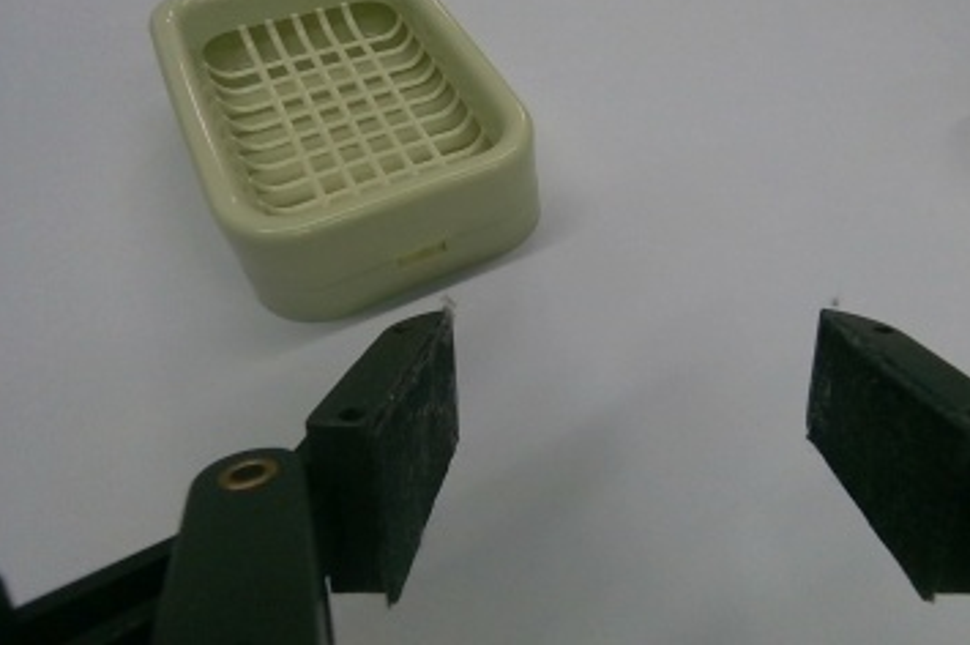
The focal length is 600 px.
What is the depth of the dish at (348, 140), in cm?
16.2
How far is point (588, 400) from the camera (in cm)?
15.2
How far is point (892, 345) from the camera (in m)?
0.086
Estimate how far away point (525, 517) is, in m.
0.135
